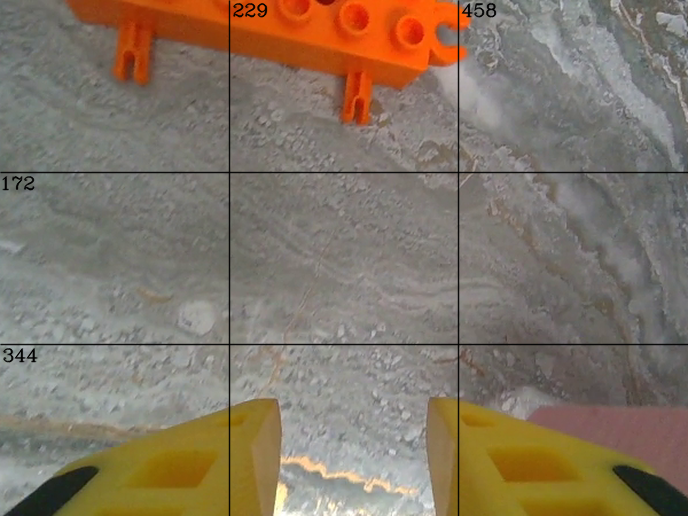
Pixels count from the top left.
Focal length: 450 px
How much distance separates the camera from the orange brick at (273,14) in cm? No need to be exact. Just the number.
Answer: 12
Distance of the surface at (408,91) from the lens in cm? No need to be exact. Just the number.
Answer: 15
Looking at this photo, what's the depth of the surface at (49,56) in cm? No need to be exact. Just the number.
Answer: 12
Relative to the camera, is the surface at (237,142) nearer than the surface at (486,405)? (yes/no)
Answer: Yes
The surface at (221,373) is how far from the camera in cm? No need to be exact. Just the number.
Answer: 14
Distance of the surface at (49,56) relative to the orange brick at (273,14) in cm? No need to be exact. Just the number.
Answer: 6
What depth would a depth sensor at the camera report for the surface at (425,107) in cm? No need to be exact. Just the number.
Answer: 15
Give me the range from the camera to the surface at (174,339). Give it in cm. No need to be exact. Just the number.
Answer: 13
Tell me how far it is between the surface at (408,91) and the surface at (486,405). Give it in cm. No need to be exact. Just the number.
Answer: 11
